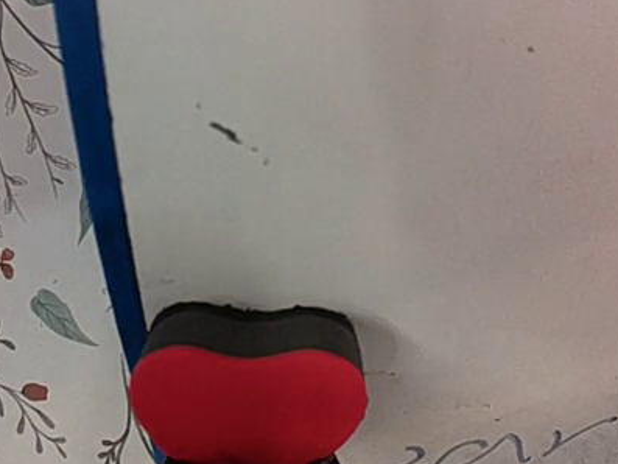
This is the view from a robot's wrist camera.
the spot at pixel (469, 77) z-depth: 68 mm
farther one between the spot at pixel (66, 109) and the spot at pixel (344, 287): The spot at pixel (66, 109)
depth of the spot at pixel (27, 400): 183 mm
Euclidean the spot at pixel (66, 109)–the spot at pixel (344, 287): 164 mm
